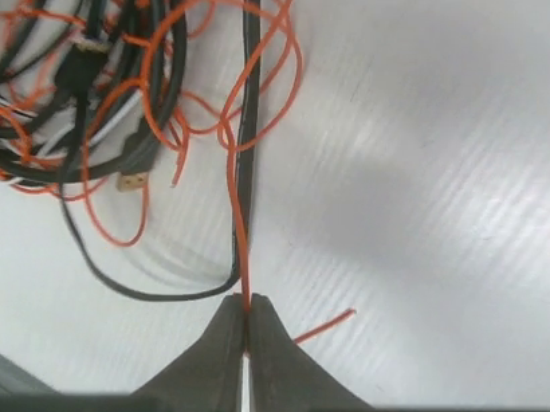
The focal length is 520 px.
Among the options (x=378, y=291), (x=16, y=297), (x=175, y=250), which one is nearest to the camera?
(x=378, y=291)

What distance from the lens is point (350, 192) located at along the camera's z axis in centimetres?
21.8

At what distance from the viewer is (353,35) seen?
0.694 feet

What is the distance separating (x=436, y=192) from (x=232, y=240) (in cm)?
8.8

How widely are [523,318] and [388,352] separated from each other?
0.055 metres

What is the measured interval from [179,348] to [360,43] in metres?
0.158

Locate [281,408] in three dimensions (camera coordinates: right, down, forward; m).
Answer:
(0.001, 0.028, 0.071)

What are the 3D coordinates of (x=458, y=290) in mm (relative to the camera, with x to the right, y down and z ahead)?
(75, 34, 212)

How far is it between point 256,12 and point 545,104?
0.114 meters

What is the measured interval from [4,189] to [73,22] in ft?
0.296

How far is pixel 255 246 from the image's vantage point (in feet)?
0.756

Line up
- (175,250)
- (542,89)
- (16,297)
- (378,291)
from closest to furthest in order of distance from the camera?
(542,89) < (378,291) < (175,250) < (16,297)

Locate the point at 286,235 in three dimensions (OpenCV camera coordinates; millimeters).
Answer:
(5, 13, 227)

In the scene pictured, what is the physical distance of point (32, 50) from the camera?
0.244m

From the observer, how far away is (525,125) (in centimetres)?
20.0

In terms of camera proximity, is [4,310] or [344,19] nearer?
[344,19]

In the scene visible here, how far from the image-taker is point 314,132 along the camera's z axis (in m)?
0.219

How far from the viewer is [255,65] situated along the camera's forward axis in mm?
215

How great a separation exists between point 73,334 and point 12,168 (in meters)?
0.088

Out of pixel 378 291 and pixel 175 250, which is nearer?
pixel 378 291

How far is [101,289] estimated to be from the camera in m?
0.252

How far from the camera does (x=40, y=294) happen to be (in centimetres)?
26.1

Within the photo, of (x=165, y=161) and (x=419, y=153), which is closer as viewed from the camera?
(x=419, y=153)
